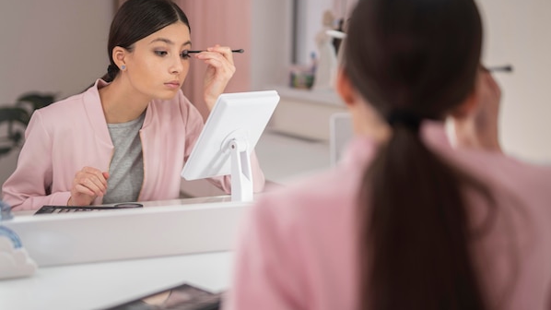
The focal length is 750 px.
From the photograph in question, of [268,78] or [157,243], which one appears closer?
[157,243]

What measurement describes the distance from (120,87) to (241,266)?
1.05 meters

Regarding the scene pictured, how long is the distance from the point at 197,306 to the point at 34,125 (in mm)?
698

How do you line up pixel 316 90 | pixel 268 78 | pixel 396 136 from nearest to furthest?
pixel 396 136 → pixel 268 78 → pixel 316 90

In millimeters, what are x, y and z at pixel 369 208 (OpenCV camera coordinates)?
(79, 45, 628)

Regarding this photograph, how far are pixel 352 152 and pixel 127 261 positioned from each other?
824 mm

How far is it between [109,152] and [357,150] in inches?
42.1

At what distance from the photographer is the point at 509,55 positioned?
158 cm

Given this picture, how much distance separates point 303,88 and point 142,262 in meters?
0.98

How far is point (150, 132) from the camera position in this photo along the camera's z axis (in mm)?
1724

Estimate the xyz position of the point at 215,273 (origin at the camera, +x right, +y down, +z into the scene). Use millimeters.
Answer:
(-107, 211, 1341)

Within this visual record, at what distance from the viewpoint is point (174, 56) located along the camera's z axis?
1.62 meters

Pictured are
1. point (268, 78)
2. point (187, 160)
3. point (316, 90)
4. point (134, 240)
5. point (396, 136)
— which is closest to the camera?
point (396, 136)

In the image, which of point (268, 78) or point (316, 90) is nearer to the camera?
point (268, 78)

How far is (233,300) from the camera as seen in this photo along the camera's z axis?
705 millimetres

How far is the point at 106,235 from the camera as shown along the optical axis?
1.39 metres

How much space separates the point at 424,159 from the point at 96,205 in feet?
3.58

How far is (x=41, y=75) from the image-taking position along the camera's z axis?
64.6 inches

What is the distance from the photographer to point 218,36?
1710mm

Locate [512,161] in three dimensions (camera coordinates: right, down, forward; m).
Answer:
(0.22, 0.01, 0.71)

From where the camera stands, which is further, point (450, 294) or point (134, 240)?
point (134, 240)

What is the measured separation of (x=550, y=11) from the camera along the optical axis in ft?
4.89

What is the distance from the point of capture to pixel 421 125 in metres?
0.66
